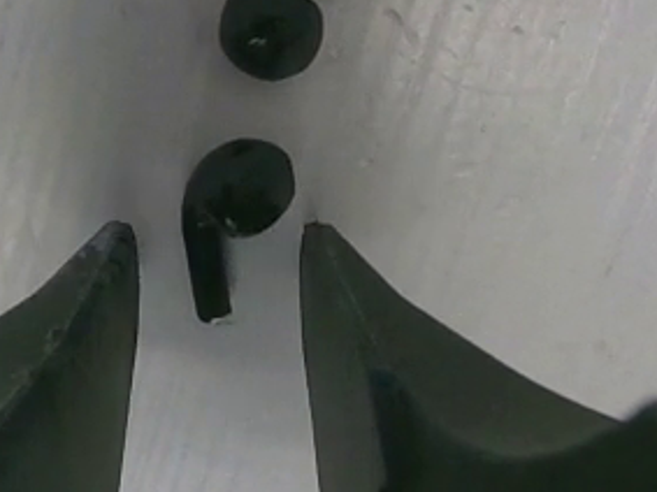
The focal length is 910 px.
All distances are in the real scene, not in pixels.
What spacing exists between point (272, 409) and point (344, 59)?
0.213 feet

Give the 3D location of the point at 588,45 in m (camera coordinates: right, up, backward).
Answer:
(0.041, 0.032, -0.145)

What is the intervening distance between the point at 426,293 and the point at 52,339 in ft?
0.262

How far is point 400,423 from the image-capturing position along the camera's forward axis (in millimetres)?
78

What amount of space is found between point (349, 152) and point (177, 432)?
0.200 feet

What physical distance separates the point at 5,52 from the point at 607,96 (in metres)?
0.096

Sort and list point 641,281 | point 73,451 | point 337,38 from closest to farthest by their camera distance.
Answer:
point 73,451 < point 337,38 < point 641,281

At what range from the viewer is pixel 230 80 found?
14.1 centimetres

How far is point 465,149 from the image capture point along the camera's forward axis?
0.150m

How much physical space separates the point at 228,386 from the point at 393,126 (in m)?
0.055

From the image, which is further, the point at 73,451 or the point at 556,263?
the point at 556,263

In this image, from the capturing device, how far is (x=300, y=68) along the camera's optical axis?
13.6cm

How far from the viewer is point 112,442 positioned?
0.120 m

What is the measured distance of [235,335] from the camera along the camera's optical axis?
0.160 metres

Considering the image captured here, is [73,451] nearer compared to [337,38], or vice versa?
[73,451]

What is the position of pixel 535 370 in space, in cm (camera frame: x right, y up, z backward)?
(3.6, -2.1, -16.8)

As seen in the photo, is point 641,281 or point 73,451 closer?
point 73,451

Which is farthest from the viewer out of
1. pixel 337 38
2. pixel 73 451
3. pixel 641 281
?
pixel 641 281

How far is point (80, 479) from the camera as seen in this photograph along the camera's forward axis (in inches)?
3.50

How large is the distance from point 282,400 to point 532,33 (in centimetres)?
7.7

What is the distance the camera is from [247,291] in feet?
0.513

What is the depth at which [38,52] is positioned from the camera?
0.447 ft

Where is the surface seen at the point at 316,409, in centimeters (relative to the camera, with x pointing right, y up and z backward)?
(-0.2, -2.2, -13.0)
